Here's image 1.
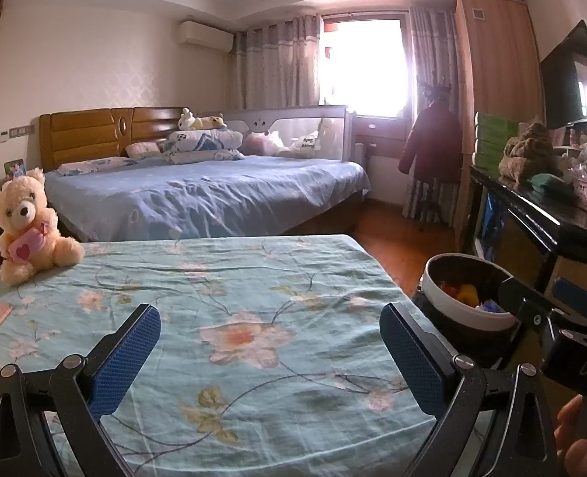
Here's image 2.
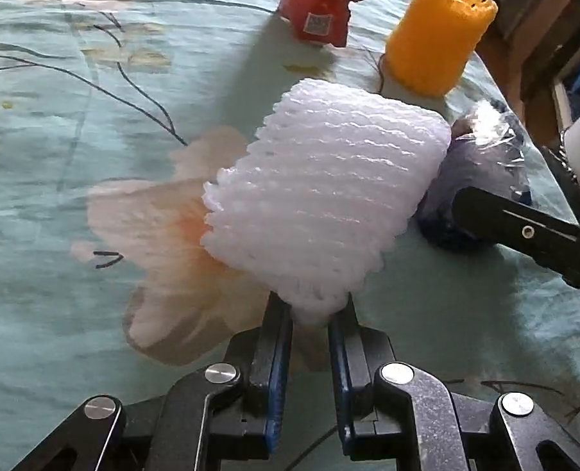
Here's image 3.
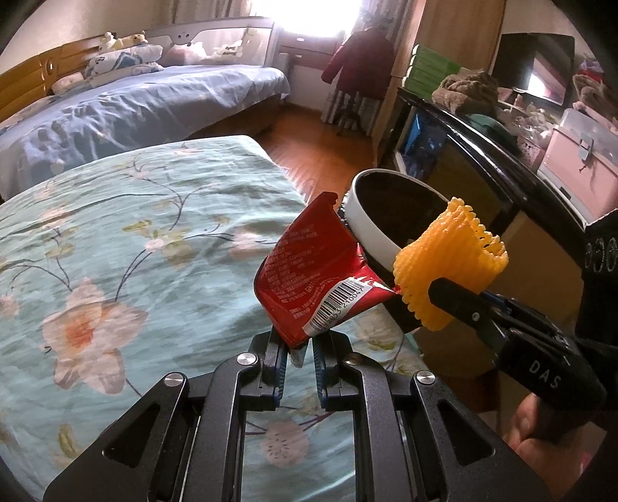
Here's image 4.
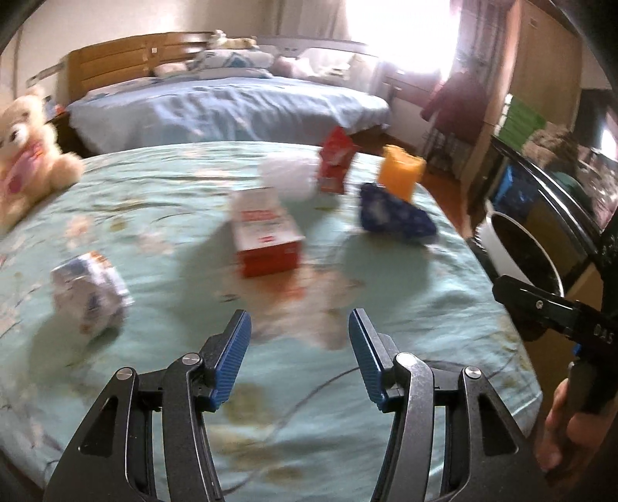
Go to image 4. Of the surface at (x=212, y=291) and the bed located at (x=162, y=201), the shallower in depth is the surface at (x=212, y=291).
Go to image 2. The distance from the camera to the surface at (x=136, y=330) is 0.1 m.
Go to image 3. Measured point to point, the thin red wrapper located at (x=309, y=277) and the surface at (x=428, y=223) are 0.3 m apart.
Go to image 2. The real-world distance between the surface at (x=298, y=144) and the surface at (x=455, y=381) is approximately 0.1 m.
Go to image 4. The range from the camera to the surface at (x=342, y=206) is 0.3 m.
